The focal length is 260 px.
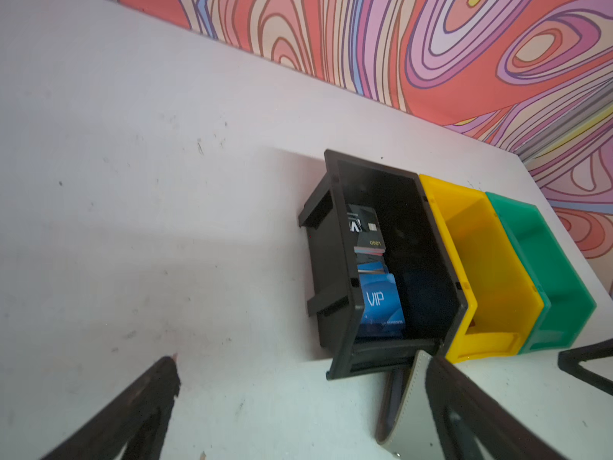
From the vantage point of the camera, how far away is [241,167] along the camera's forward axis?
0.962ft

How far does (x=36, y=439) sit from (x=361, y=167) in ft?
0.96

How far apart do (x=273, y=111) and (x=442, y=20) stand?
0.36 m

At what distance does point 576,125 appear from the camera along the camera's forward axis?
2.172 ft

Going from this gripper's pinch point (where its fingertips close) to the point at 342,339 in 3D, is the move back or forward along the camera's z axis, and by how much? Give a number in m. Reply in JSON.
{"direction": "forward", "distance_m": 0.099}

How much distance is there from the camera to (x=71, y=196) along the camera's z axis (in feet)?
0.67

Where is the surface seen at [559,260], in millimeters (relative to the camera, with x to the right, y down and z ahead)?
(345, 39, 359)

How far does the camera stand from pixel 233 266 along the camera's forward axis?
23.6cm

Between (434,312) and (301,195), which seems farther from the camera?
(301,195)

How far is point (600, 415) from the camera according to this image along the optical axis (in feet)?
1.17

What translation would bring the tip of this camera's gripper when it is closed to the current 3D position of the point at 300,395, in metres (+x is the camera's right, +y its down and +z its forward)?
(-0.002, 0.076, 0.116)

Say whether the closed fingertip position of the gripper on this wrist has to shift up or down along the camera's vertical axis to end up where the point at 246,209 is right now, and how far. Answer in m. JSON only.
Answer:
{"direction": "up", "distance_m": 0.070}

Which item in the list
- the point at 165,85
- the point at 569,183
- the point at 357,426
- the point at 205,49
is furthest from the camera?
the point at 569,183

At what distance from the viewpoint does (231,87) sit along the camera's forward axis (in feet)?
1.14

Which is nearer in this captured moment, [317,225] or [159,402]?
[159,402]

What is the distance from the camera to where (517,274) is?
0.30 meters

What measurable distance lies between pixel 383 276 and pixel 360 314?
108 millimetres

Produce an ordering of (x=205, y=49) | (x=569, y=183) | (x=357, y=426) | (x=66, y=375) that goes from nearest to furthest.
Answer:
1. (x=66, y=375)
2. (x=357, y=426)
3. (x=205, y=49)
4. (x=569, y=183)

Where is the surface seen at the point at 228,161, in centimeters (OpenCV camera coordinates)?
(-8.8, -7.2, 28.8)

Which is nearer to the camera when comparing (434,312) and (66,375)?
(66,375)

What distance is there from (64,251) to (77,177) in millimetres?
64

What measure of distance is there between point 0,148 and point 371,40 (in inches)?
20.17

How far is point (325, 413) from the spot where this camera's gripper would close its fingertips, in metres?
0.15

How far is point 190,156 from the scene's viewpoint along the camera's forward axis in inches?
10.65

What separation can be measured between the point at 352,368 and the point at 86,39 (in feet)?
1.41

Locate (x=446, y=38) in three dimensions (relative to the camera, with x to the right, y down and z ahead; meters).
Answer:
(0.262, -0.336, 0.482)

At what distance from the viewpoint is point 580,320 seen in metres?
0.34
